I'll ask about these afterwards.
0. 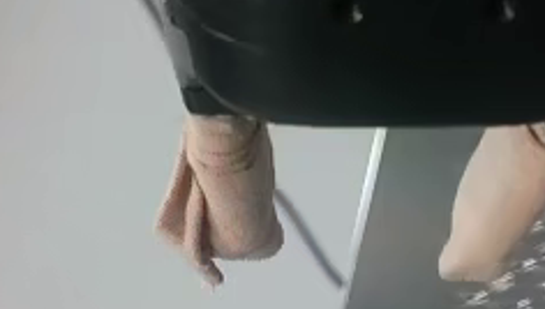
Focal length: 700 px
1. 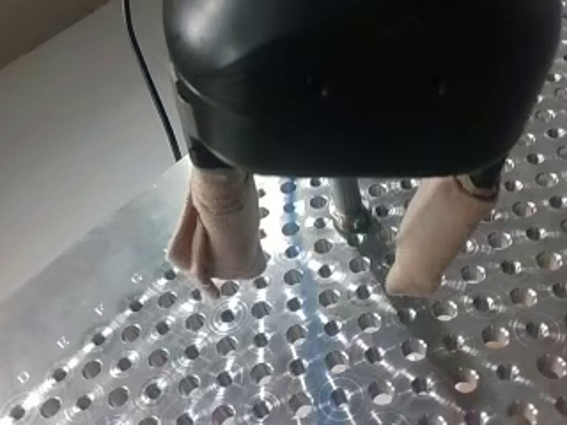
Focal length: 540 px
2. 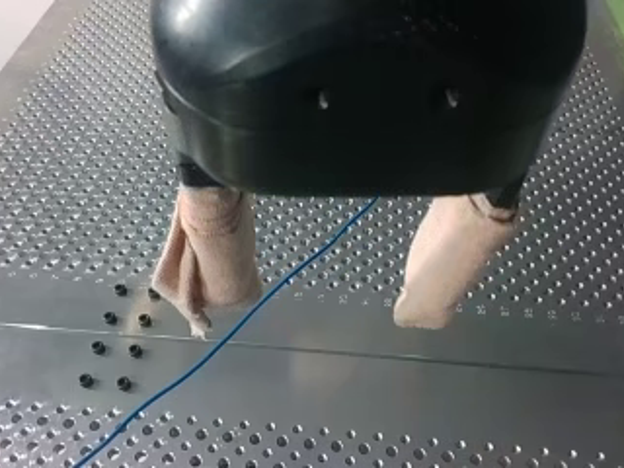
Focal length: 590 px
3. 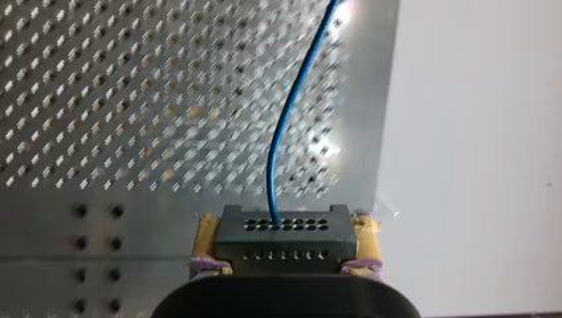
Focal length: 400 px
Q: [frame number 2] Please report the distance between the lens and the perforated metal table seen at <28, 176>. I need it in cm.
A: 62.3 cm.
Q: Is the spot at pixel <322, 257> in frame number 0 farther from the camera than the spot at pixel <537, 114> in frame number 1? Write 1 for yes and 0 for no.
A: 1
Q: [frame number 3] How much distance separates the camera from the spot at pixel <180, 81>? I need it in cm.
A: 36.2 cm.
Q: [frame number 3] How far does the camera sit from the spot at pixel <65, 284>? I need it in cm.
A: 36.9 cm.
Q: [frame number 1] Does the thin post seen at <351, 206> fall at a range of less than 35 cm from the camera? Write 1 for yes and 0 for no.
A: 1
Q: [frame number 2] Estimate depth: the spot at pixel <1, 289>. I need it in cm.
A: 52.0 cm.
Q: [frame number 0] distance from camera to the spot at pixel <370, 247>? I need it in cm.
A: 34.6 cm.
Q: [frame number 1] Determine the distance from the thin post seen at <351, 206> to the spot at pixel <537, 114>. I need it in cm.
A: 10.9 cm.
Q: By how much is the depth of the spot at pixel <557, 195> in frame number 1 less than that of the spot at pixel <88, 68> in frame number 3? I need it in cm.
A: 12.7 cm.
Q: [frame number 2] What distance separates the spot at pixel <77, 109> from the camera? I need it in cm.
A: 70.5 cm.
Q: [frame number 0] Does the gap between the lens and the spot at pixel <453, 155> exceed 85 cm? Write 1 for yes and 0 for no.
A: 0
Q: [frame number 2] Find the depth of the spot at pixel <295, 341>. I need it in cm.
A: 48.8 cm.
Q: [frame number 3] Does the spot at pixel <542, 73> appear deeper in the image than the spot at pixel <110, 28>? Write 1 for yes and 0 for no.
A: 1
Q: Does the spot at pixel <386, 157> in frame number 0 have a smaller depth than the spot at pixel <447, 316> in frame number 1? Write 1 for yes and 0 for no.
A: 0
